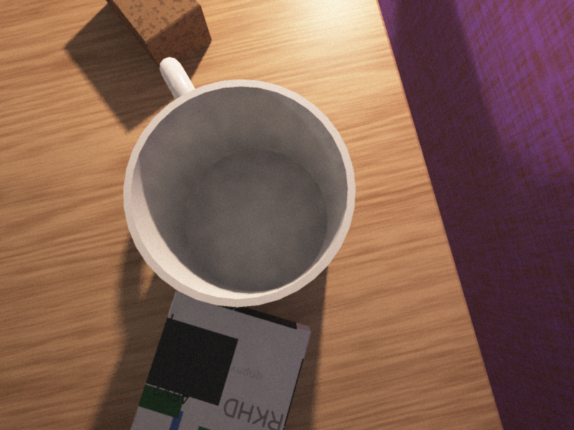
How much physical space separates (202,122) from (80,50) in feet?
0.442

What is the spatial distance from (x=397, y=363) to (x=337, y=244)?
0.117 metres

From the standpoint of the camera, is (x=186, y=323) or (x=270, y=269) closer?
(x=186, y=323)

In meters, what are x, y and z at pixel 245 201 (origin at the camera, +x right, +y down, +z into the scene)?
(-0.025, -0.008, 0.251)

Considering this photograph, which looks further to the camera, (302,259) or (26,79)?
(26,79)

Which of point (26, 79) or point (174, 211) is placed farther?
point (26, 79)

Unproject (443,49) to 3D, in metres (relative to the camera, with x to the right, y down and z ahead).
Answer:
(0.125, -0.133, 0.336)

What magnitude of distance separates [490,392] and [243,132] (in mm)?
201

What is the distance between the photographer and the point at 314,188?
0.252 meters

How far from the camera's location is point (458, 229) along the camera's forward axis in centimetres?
38.5

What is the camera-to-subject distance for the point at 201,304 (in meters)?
0.218

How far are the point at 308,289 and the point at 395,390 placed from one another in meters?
0.075

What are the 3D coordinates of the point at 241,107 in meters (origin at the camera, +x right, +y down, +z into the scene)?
(-0.021, -0.049, 0.192)

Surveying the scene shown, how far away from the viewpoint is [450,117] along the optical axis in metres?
0.351

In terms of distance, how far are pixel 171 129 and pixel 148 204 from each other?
0.034 meters

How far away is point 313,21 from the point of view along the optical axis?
0.893ft

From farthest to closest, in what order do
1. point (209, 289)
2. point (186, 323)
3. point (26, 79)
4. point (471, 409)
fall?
point (26, 79) > point (471, 409) > point (186, 323) > point (209, 289)

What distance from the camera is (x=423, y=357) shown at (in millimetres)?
241

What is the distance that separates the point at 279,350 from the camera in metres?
0.214

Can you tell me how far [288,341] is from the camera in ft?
0.705

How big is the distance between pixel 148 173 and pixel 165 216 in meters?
0.033

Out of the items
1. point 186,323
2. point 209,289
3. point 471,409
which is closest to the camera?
point 209,289

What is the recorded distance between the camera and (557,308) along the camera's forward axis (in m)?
0.267
